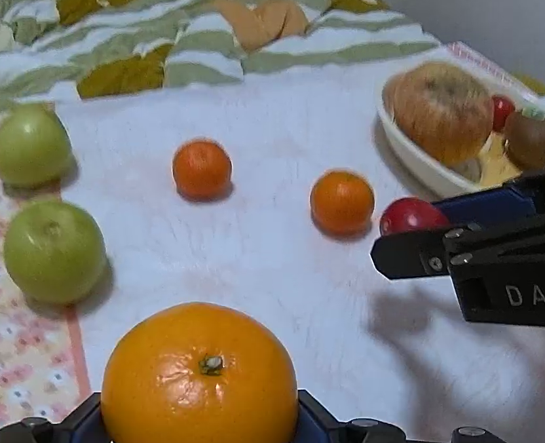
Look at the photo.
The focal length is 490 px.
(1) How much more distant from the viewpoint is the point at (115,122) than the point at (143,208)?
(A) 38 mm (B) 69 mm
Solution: (B)
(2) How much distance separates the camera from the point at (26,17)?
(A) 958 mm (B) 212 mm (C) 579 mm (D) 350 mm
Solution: (A)
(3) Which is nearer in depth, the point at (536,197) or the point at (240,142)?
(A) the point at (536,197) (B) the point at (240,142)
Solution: (A)
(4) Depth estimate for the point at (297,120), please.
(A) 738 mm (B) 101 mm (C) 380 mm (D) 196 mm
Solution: (C)
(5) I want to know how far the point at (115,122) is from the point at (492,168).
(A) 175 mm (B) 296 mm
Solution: (B)
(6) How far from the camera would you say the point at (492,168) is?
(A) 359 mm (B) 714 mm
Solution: (A)
